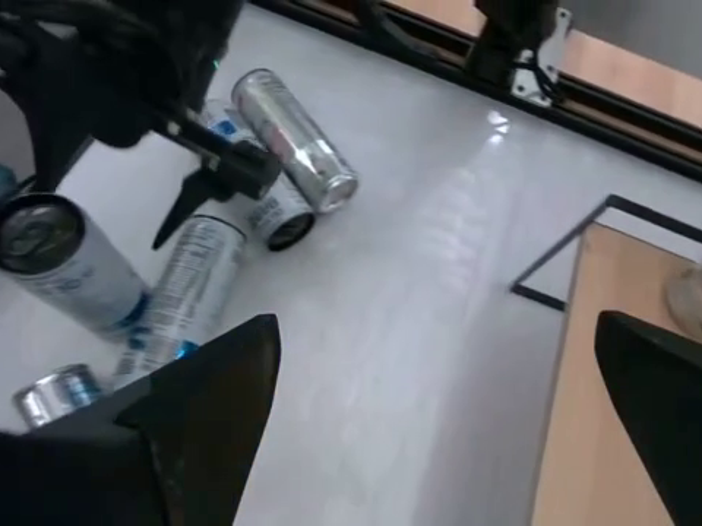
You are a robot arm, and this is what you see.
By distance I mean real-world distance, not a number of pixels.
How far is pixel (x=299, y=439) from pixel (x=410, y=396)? 0.104 meters
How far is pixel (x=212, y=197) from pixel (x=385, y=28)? 0.373 meters
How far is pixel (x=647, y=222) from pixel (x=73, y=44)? 0.373 meters
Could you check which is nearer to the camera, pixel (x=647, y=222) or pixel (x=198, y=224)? pixel (x=647, y=222)
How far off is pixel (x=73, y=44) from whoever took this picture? 0.252 meters
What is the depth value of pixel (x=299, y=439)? 0.410 meters
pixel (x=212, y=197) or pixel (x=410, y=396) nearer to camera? pixel (x=212, y=197)
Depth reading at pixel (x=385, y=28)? 0.568 meters
